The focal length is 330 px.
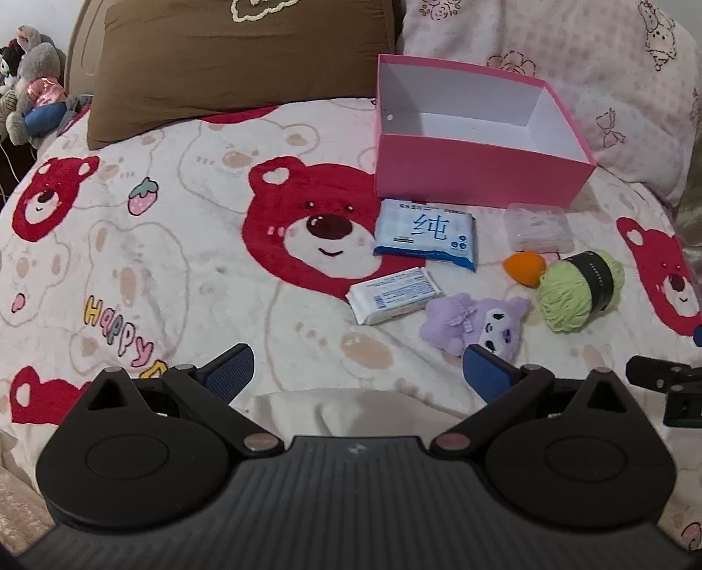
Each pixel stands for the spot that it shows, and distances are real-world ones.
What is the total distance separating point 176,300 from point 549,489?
0.38 metres

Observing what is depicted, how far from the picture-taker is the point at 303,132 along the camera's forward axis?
0.48 meters

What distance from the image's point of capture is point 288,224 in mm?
395

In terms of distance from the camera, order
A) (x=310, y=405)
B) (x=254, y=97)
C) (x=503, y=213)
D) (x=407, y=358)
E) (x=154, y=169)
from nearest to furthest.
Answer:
(x=310, y=405)
(x=407, y=358)
(x=503, y=213)
(x=154, y=169)
(x=254, y=97)

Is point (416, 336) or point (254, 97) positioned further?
point (254, 97)

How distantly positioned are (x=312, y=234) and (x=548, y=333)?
302mm

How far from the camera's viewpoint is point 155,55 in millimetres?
426

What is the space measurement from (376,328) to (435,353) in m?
0.07

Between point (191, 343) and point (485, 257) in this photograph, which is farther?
point (485, 257)

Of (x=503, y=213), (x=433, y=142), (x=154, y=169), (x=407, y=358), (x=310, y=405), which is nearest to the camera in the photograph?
(x=310, y=405)

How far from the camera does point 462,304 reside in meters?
0.31

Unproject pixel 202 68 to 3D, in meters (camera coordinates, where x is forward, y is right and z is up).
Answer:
(0.446, -0.265, 0.352)

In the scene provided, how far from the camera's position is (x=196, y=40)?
42.4 cm

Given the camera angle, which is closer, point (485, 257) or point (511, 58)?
point (485, 257)

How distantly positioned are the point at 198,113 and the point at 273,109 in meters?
0.14

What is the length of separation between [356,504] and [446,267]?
348mm

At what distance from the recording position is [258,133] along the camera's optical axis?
48.4 cm

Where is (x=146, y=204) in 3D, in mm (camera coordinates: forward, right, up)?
(412, -311, 98)

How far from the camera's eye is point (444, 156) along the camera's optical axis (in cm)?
33.8

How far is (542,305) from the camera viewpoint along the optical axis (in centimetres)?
32.7

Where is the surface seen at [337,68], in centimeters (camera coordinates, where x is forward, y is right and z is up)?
(47.3, -2.8, 33.8)

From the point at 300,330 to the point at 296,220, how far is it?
0.478 ft

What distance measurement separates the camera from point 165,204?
412 mm
